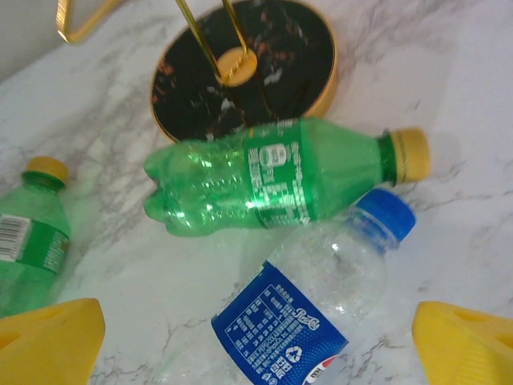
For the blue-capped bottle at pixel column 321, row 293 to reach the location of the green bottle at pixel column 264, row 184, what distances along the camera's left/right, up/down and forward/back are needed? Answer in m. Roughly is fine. 0.03 left / 0.05 up / 0.02 forward
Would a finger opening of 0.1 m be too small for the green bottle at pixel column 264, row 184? Nope.
